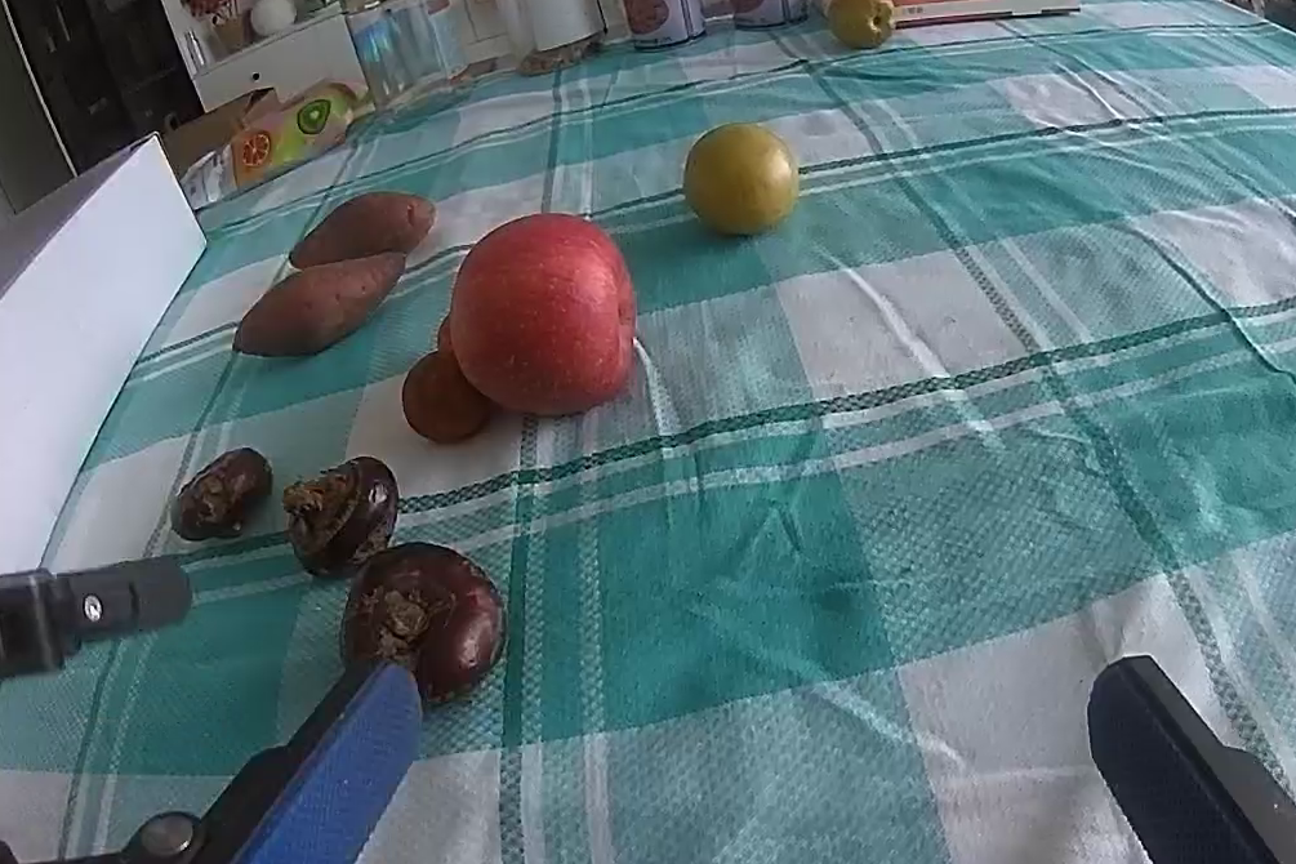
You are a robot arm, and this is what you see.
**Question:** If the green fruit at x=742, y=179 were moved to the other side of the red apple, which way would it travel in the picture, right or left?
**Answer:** left

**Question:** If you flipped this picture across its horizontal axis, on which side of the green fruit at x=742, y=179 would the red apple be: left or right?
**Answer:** left

